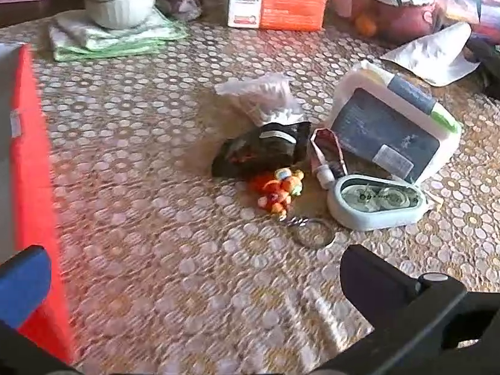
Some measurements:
Prompt: Assuming the orange toy keychain stays put, should the folded green cloth at (117, 35) be carried down or up in the picture to reach it?
Response: down

Prompt: In this wrist photo, which way must the folded green cloth at (117, 35) be shifted sideways to sit at the horizontal centre?
Response: right

Prompt: Which side of the image would the orange toy keychain move toward on its way to the folded green cloth at (117, 35), the left or the right?
Response: left

Prompt: Does the orange toy keychain have a width above 0.8 inches? (Y/N)
Response: Y

Prompt: Which is it for the orange toy keychain to reach the folded green cloth at (117, 35): farther from the camera, or closer to it?
Response: farther

